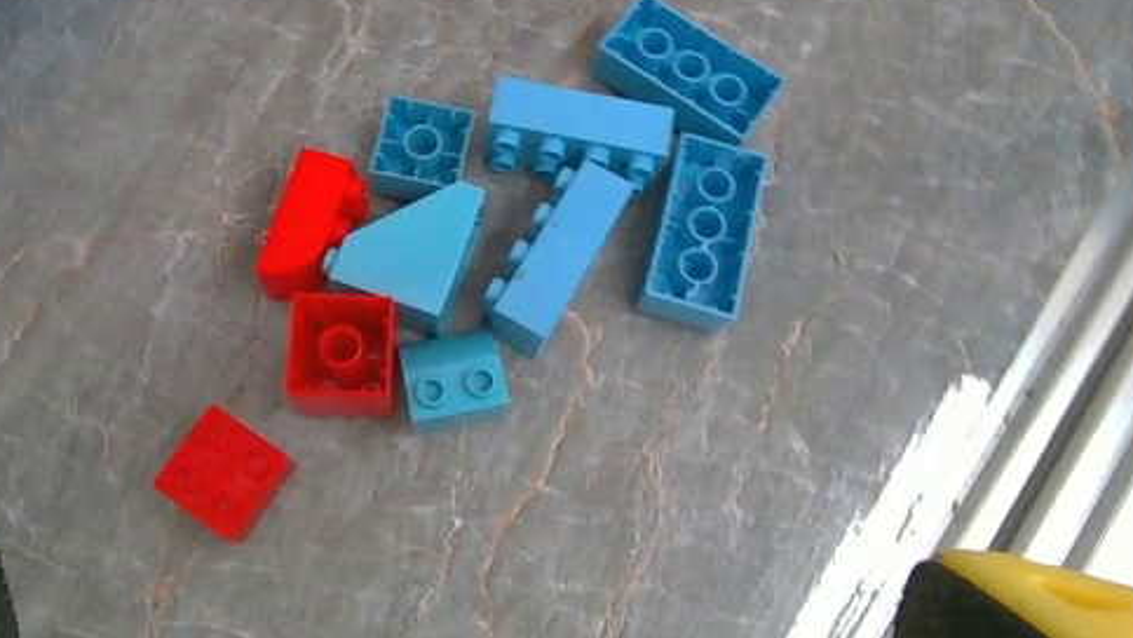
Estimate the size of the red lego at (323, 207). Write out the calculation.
Physical span ≈ 5.2 cm
Edge pixels: (287, 298), (344, 157)
Apparent span = √((344 − 287)² + (298 − 157)²) = 152 px
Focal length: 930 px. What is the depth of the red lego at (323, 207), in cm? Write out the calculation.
Distance = focal length × physical span ÷ apparent span = 930 × 5.2 ÷ 152 = 31.8 cm
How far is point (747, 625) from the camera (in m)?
0.296
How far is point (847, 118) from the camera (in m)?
0.360
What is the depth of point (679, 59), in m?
0.344
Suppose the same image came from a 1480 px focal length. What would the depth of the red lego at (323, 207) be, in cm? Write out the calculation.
Distance = focal length × physical span ÷ apparent span = 1480 × 5.2 ÷ 152 = 50.6 cm
